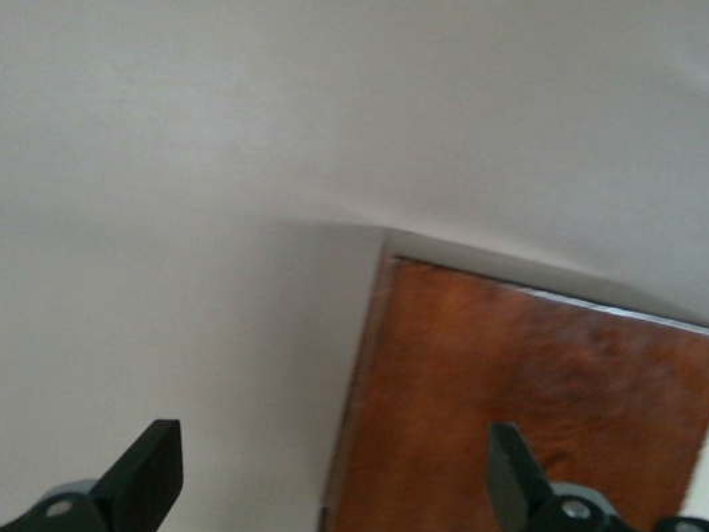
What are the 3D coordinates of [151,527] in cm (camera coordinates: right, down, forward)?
(-5.0, 6.5, 13.1)

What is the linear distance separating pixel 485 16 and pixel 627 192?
0.244m

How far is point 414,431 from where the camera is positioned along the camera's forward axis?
0.387m

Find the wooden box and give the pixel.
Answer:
(523, 422)

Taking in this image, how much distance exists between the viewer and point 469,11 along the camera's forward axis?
0.537 metres

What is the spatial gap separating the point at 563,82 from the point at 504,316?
31.1 centimetres

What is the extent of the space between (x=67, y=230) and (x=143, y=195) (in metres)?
0.097

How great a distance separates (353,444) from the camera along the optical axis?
0.391 m

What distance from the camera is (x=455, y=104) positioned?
55.2 centimetres

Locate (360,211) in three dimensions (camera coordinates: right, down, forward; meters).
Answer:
(0.007, -0.060, 0.575)

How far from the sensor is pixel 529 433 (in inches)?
15.06

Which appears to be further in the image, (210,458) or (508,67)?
(210,458)

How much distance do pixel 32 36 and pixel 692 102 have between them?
0.715 meters

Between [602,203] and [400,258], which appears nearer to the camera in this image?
[400,258]

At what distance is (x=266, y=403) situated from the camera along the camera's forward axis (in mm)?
615

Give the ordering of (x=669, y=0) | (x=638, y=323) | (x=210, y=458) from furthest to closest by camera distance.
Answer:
(x=210, y=458)
(x=669, y=0)
(x=638, y=323)

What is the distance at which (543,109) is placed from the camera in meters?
0.548

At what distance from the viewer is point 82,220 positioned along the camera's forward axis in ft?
1.942
